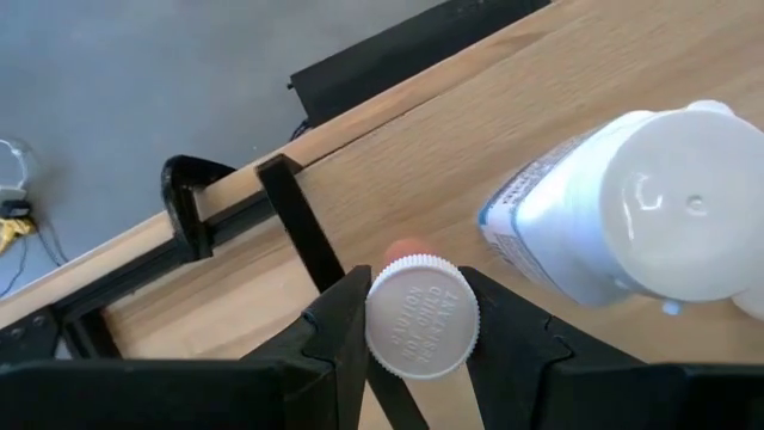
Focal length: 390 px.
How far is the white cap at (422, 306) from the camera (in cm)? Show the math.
Physical size: about 2.8 cm
Opposite edges: (420, 379), (425, 255)
Apparent size = sqrt((425 - 420)^2 + (379 - 255)^2) = 124 px
Depth = focal length * physical size / apparent size = 390 * 2.8 / 124 = 8.8 cm
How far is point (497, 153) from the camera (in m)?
0.16
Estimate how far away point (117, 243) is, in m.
0.31
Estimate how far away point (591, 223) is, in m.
0.08
